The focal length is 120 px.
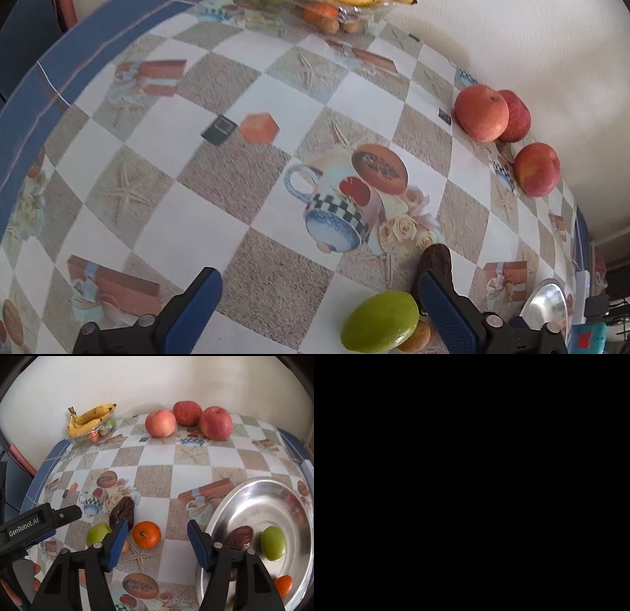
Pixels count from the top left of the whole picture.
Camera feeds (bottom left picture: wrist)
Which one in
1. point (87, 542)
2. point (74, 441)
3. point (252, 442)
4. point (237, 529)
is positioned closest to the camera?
point (237, 529)

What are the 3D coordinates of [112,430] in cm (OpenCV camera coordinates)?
(-15.3, -20.7, 36.0)

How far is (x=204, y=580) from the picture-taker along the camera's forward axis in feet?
0.34

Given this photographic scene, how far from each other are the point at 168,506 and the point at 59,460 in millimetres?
475

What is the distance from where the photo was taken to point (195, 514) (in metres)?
0.17

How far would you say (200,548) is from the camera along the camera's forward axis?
77 millimetres

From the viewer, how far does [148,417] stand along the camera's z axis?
242 mm

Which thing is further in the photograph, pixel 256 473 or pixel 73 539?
pixel 73 539

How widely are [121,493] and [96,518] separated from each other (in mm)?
68

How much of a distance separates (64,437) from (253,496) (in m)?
0.83

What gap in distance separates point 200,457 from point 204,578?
0.647 feet

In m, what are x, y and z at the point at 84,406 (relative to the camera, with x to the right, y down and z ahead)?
(-0.300, -0.351, 0.340)

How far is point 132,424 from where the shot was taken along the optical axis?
347mm

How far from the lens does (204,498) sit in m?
0.17

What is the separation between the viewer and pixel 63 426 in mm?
427

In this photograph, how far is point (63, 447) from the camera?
0.43m

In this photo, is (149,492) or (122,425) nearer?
(149,492)
